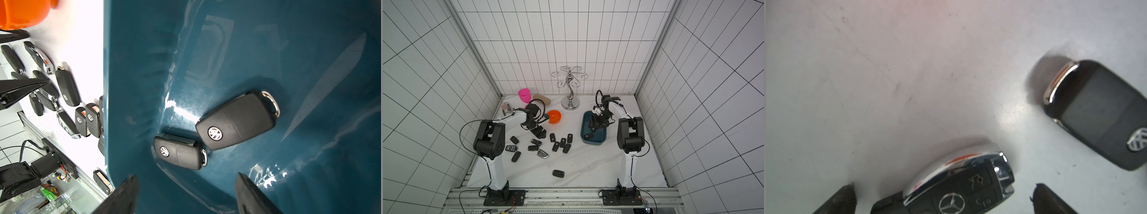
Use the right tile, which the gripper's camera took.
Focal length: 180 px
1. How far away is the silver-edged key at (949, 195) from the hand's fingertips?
0.3 inches.
